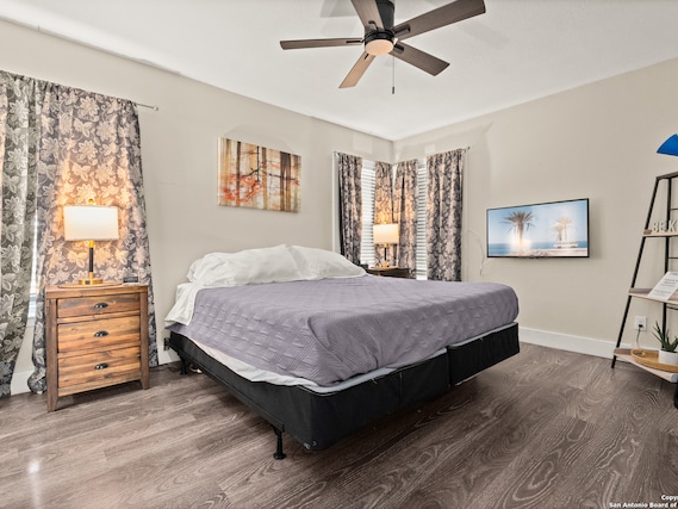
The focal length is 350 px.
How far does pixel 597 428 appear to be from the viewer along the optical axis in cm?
206

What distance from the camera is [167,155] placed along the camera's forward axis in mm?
3238

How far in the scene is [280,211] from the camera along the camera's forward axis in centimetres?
406

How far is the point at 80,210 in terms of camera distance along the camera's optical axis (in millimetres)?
2402

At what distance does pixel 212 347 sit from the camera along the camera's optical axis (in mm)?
2290

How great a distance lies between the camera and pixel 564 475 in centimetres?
164

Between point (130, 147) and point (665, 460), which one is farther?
point (130, 147)

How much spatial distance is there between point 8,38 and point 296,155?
101 inches

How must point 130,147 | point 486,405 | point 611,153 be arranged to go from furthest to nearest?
point 611,153
point 130,147
point 486,405

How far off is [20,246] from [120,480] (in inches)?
76.0

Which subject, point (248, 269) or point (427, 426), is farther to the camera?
point (248, 269)

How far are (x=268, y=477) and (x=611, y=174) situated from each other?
3.94m

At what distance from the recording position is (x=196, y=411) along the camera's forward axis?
224 centimetres

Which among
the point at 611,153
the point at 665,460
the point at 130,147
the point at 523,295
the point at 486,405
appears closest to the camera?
the point at 665,460

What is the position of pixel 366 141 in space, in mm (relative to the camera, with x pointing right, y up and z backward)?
(393, 1662, -5106)

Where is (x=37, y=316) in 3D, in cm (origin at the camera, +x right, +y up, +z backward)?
(-223, -46, -250)

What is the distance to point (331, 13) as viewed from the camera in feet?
8.11

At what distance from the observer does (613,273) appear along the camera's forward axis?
3.48 meters

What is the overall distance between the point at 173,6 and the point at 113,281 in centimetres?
210

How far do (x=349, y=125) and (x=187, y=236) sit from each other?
2.71 meters

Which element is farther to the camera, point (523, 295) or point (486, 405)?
point (523, 295)

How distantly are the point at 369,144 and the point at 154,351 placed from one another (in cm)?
387

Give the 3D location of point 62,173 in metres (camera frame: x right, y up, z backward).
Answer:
(-2.15, 0.63, -2.63)
